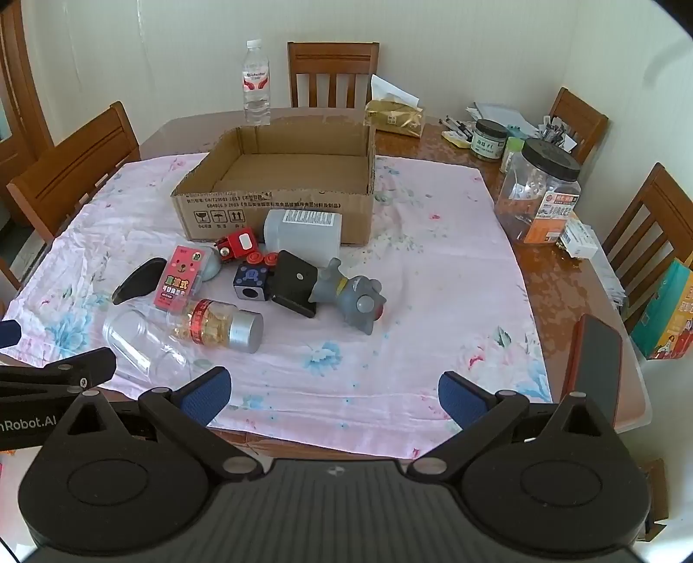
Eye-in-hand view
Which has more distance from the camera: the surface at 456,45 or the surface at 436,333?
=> surface at 456,45
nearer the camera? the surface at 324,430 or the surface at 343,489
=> surface at 343,489
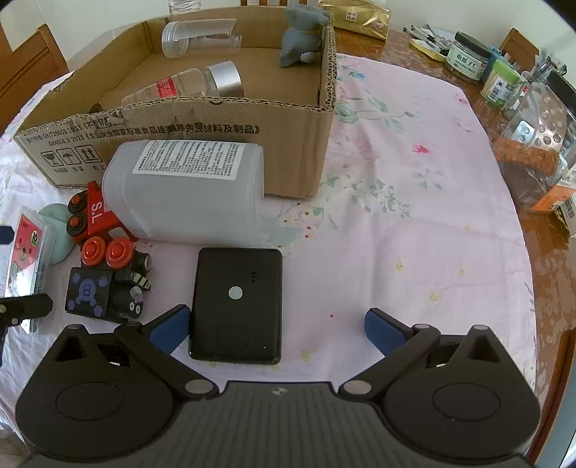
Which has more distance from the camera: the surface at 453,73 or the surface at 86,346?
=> surface at 453,73
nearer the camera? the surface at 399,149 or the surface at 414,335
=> surface at 414,335
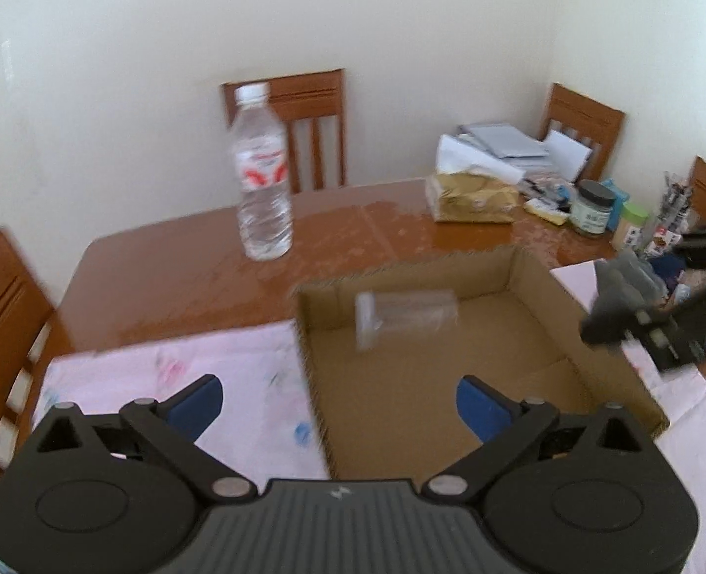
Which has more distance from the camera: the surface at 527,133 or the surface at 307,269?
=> surface at 527,133
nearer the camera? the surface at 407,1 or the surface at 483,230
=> surface at 483,230
